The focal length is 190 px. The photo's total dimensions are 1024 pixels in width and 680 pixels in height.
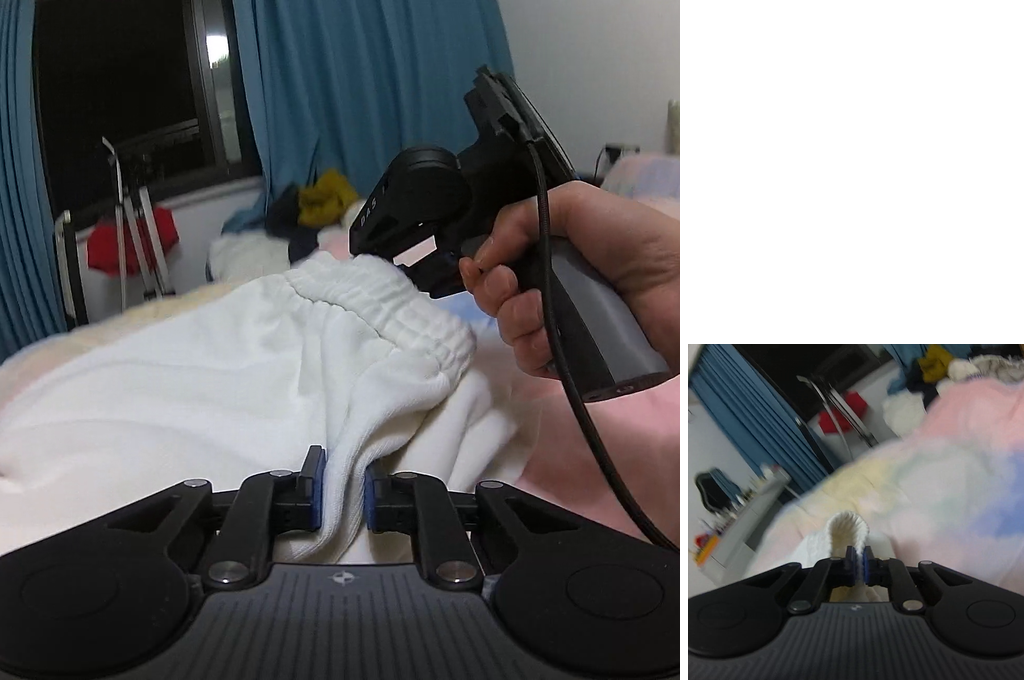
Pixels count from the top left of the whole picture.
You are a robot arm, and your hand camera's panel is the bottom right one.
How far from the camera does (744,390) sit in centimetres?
155.0

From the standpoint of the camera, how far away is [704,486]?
63.00 inches

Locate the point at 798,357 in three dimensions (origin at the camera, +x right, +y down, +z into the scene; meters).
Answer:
(-0.576, -1.520, 1.402)

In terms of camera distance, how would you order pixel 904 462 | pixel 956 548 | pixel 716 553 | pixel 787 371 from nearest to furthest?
pixel 956 548, pixel 904 462, pixel 716 553, pixel 787 371

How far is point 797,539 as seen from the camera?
515mm

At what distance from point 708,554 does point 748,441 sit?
1468 mm

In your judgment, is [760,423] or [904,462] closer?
[904,462]

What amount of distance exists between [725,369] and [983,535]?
264.5 centimetres

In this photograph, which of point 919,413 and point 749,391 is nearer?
point 919,413

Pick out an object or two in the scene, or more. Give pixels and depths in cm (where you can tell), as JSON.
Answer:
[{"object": "bed", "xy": [983, 478], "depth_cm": 21.0}, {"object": "grey dresser", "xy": [750, 525], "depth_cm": 150.9}, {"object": "ribbed waistband", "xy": [848, 522]}]

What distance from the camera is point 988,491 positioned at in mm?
195

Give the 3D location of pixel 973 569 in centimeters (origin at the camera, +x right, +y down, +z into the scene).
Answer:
(11.6, 5.8, 16.0)

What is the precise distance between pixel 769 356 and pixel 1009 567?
2369mm

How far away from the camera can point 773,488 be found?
183.9 centimetres

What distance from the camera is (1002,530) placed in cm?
15.7

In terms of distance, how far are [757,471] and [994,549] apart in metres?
2.603

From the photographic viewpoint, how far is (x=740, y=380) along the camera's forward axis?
146.2 cm

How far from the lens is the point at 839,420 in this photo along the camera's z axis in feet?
4.683
